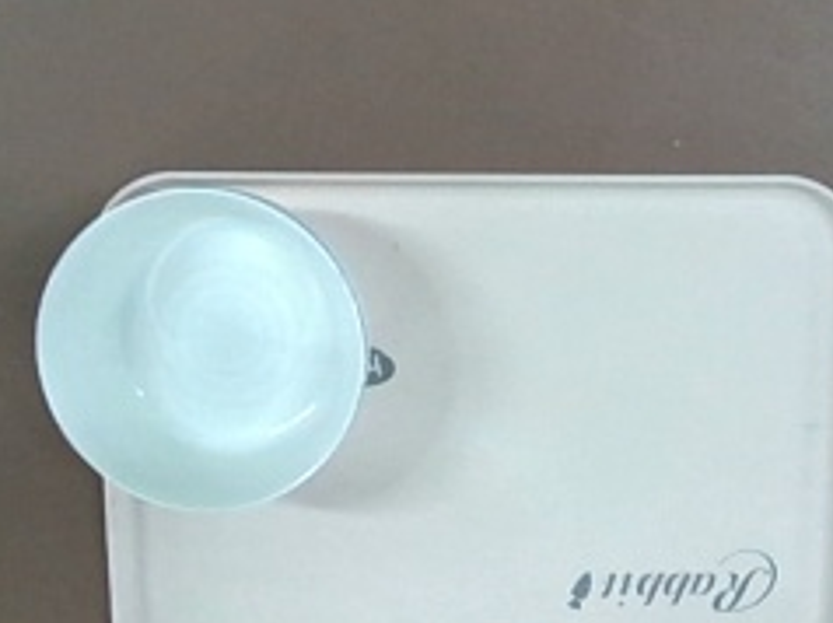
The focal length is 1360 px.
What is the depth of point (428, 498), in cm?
56.3
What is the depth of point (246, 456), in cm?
52.9
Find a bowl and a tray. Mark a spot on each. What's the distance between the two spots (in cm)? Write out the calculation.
Bowl: pixel (194, 351), depth ~ 53.1 cm
Tray: pixel (614, 411), depth ~ 55.7 cm
Difference across the image ~ 16.7 cm
Depth difference = 55.7 - 53.1 = 2.6 cm
Distance = sqrt(difference across the image**2 + depth difference**2) = sqrt(16.7**2 + 2.6**2) = 16.9 cm
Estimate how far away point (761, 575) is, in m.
0.571
